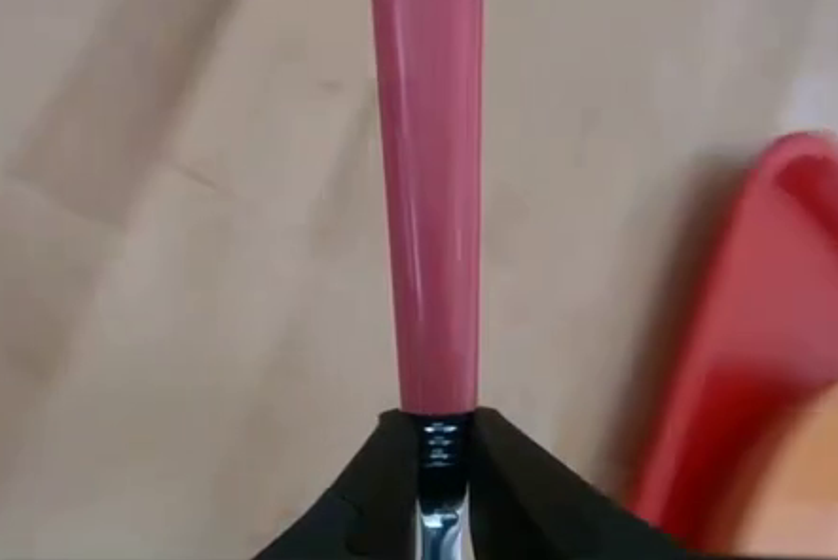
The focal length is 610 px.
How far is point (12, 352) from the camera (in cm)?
13.8
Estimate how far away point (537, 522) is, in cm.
6.4
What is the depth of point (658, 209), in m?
0.24
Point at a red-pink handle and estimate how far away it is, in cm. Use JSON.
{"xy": [429, 16], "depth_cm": 9.8}
